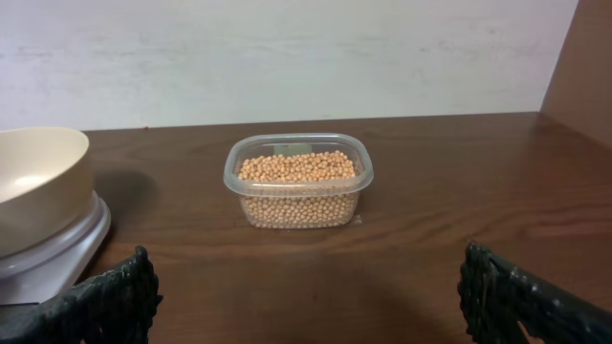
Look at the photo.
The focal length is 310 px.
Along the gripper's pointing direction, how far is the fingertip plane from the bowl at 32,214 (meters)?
Roughly 0.144m.
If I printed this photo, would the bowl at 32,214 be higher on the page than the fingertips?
Yes.
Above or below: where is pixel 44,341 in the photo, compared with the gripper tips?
Below.
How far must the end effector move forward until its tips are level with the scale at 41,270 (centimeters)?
Roughly 14.0cm.
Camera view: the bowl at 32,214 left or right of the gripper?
Left.
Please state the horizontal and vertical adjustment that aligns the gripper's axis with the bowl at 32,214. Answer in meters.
0.225m to the left, then 0.068m down.
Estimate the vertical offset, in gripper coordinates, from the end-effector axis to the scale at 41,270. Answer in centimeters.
12.6cm down.
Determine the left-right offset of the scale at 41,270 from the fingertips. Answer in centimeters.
23.6cm to the left.
